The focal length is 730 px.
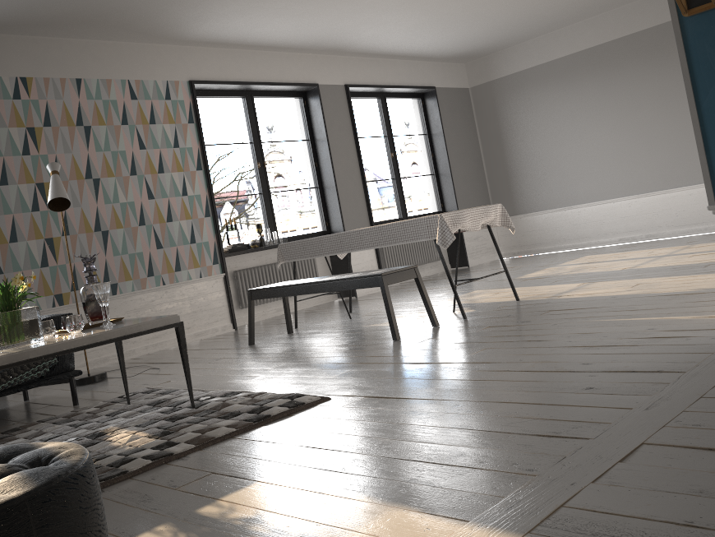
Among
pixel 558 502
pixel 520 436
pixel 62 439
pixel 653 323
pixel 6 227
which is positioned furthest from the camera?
pixel 6 227

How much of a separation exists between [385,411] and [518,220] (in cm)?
807

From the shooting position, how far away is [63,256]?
20.7 feet

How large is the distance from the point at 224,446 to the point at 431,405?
2.81ft

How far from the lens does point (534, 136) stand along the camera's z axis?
1030 centimetres

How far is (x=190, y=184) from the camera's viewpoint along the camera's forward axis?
729cm

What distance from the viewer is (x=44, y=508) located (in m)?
1.58

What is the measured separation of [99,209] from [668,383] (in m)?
5.29

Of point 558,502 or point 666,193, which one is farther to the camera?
point 666,193

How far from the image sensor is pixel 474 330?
15.7 ft

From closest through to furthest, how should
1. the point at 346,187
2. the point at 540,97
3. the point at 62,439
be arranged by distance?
the point at 62,439 → the point at 346,187 → the point at 540,97

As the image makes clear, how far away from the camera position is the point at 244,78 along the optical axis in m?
7.90

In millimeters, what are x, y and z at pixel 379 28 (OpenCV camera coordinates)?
(249, -2722, 8081)

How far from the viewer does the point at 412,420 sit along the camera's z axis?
2868 mm

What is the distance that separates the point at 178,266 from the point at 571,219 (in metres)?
5.64

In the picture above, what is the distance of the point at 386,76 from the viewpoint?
9593mm

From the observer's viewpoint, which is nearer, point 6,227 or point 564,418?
point 564,418

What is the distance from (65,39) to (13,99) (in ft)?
2.58

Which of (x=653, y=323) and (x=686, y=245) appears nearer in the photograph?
(x=653, y=323)

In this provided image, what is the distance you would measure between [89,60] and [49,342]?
13.5 feet

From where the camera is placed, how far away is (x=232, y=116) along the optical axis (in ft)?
151

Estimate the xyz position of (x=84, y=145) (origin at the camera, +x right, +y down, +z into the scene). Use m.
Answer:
(-2.50, -1.13, 6.53)

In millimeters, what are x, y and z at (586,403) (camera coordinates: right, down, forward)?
(821, 480, 2680)
